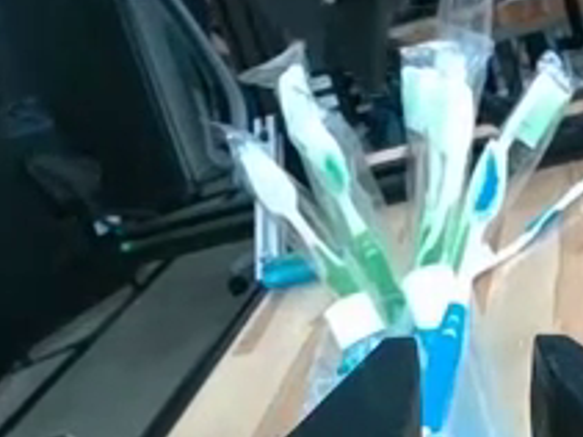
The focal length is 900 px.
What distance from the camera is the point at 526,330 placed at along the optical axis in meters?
0.506

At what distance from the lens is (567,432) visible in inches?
3.42

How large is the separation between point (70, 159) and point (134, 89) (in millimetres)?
3032

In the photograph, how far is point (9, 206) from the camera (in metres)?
3.397

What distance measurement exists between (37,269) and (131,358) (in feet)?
2.169

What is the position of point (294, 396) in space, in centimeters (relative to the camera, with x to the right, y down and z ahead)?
(0.3, 10.5, 53.6)

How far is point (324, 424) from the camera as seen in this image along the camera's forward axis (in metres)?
0.081

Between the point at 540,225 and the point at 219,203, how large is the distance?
0.372 meters

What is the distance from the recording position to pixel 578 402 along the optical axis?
0.085m

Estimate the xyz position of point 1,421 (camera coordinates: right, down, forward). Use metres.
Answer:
(-0.887, 0.631, 2.922)

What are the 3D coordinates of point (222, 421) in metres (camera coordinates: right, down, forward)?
(-0.039, 0.120, 0.540)

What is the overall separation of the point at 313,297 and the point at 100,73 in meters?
3.313

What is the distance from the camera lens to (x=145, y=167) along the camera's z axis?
12.809 ft

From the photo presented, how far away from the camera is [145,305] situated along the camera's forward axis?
347.9 cm

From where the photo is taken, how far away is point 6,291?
3.277m

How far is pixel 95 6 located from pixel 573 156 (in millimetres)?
3303

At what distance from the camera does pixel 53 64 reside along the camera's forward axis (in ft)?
12.534
